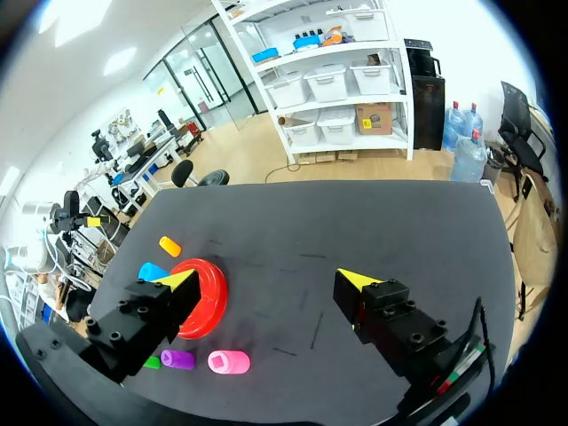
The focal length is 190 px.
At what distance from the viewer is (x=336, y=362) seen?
0.165 m

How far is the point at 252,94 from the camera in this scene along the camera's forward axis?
3.230 metres

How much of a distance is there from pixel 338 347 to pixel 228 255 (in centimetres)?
26.7

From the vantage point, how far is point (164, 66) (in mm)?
2892

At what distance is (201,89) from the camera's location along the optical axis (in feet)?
11.085

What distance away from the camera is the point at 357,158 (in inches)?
58.15

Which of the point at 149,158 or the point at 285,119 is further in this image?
the point at 149,158

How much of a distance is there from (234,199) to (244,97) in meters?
3.605

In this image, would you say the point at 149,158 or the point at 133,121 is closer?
the point at 149,158

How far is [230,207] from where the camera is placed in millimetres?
469

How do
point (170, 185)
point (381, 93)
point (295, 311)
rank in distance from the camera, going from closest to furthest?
1. point (295, 311)
2. point (381, 93)
3. point (170, 185)

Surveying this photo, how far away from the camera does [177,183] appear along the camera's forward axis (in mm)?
1313

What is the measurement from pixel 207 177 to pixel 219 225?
1.143 metres

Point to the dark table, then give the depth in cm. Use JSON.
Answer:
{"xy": [355, 223], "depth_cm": 30.0}

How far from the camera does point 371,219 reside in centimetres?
29.1

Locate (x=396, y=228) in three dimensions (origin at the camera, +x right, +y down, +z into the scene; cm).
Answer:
(20.0, 3.4, 25.8)

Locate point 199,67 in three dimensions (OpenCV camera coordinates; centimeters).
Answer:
(-159.5, -300.1, 297.0)

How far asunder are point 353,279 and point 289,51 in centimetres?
166.5
